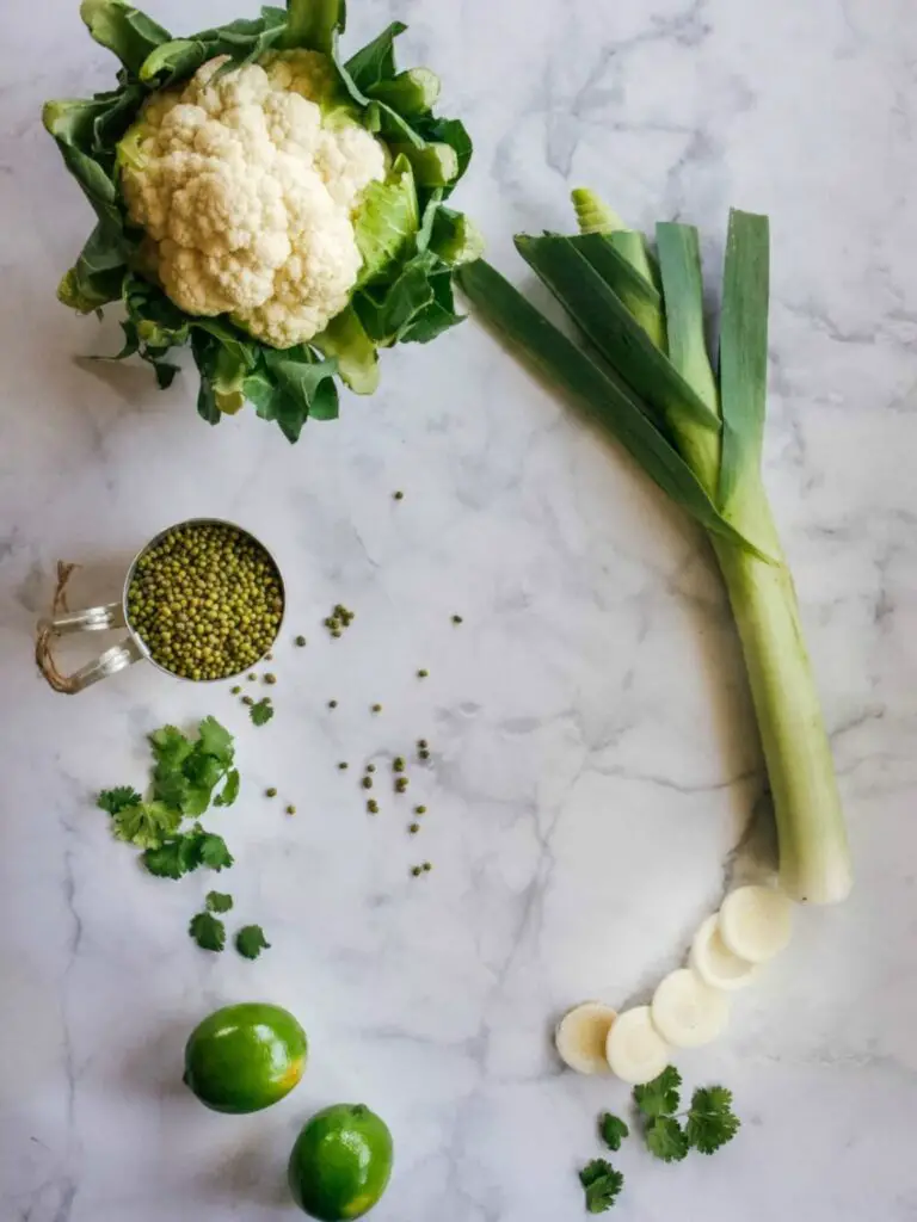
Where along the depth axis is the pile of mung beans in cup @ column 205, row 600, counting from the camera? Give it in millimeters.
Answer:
853 millimetres.
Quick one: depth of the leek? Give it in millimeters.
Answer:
885 millimetres.
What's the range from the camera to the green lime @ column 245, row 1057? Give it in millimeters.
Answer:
839 millimetres.
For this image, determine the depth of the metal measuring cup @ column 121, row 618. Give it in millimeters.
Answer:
860 millimetres.
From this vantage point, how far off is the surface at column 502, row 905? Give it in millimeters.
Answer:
911 millimetres.
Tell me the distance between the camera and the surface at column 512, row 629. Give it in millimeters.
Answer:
914 millimetres.
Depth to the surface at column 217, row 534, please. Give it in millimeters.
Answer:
867 millimetres.
